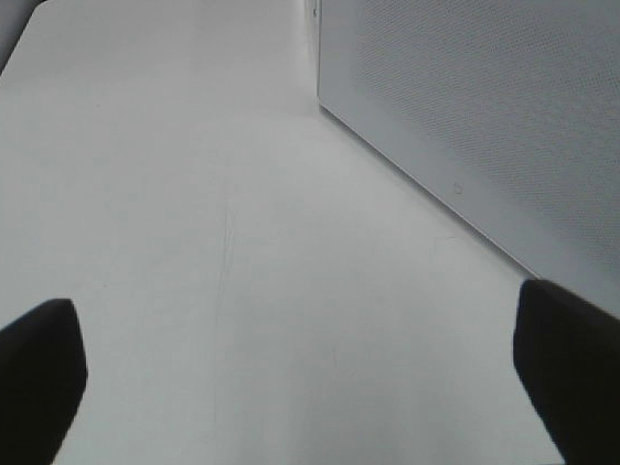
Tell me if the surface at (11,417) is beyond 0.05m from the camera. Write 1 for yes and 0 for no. 1
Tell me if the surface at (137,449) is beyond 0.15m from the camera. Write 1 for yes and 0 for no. 1
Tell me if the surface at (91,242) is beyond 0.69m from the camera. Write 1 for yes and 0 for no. 0
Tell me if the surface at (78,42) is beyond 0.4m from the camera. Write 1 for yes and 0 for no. 1
